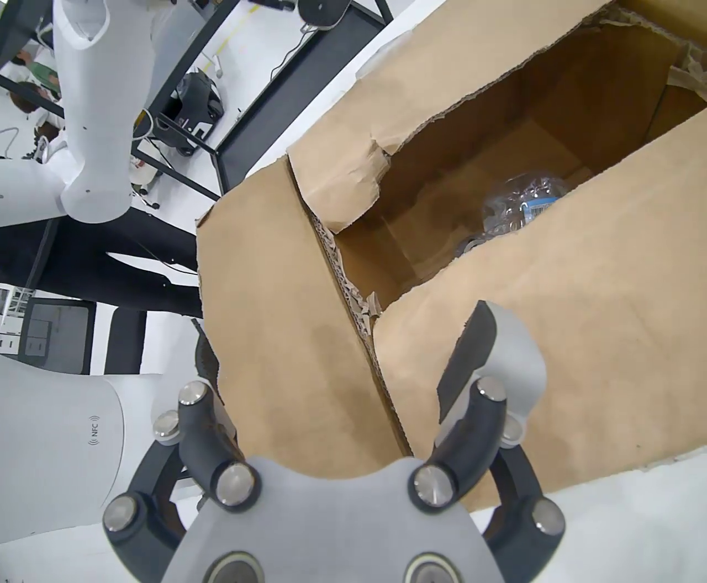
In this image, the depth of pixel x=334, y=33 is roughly 33.3 in.
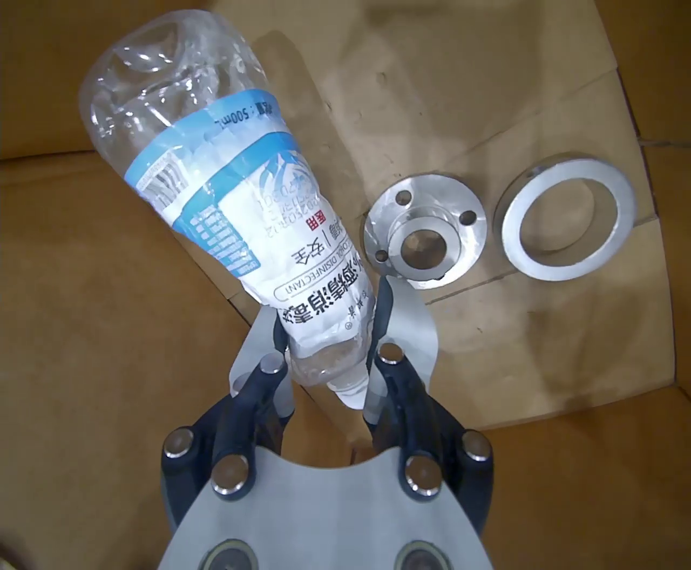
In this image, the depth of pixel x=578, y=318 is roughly 5.1 in.
